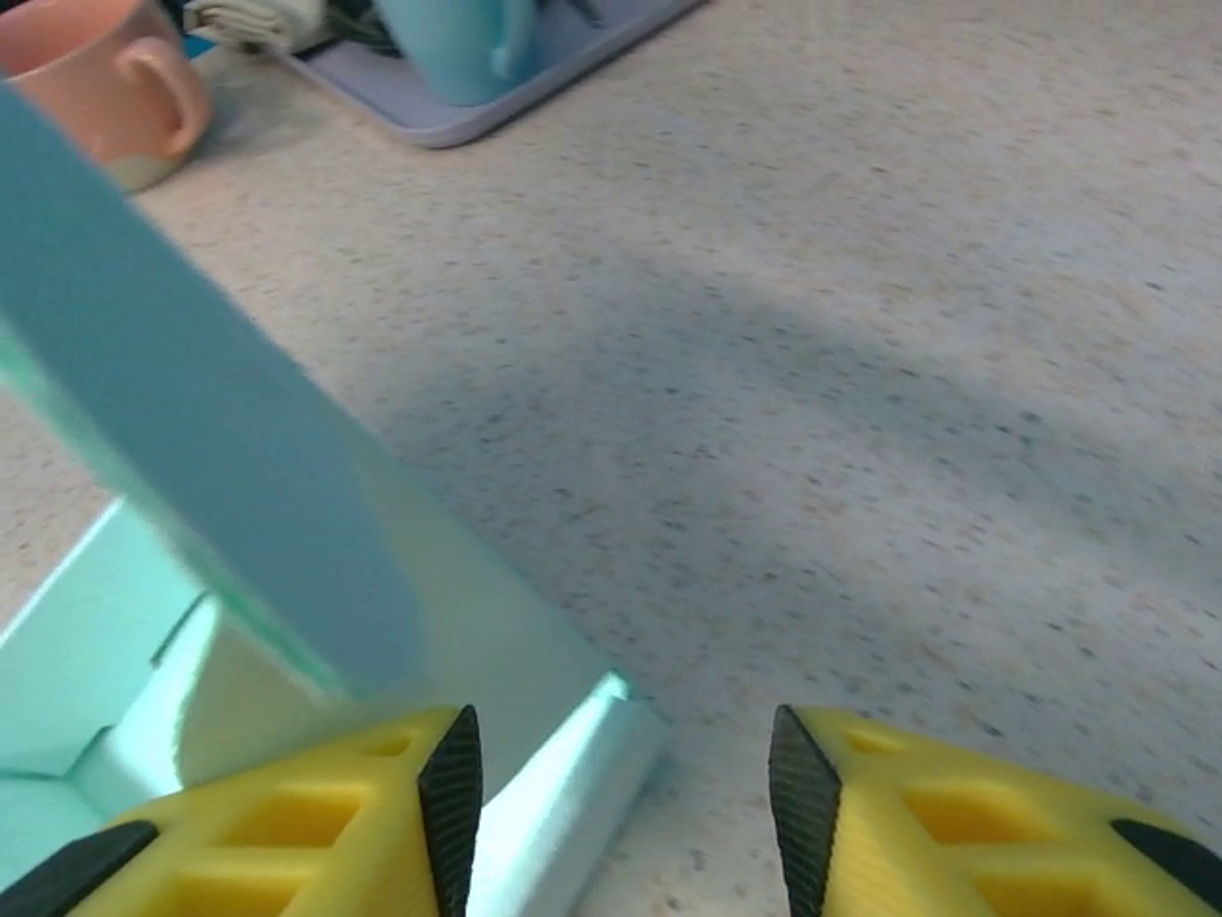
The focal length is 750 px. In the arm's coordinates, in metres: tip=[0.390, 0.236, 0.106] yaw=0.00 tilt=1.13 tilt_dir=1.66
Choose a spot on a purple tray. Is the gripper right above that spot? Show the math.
Purple tray: pixel (384, 85)
Where the gripper would land: (702, 876)
Offset right in the image: about -0.155 m
Offset up in the image: about 0.413 m
Image right, in the arm's axes = (cos(yaw), sin(yaw)) = (cos(0.00), sin(0.00)) = (1.000, 0.000)
Image up, in the arm's axes = (-sin(yaw), cos(yaw)) = (0.000, 1.000)
Move = offset right * image right + offset up * image up = -0.155 * (1.000, 0.000) + 0.413 * (0.000, 1.000) = (-0.155, 0.413) m
New position = tip + move = (0.390, 0.236) + (-0.155, 0.413) = (0.235, 0.649) m
Length of the move = sqrt((-0.155)^2 + 0.413^2) = 0.441 m
Lined up (within 0.02 m)? 0.441 >= 0.02, so no
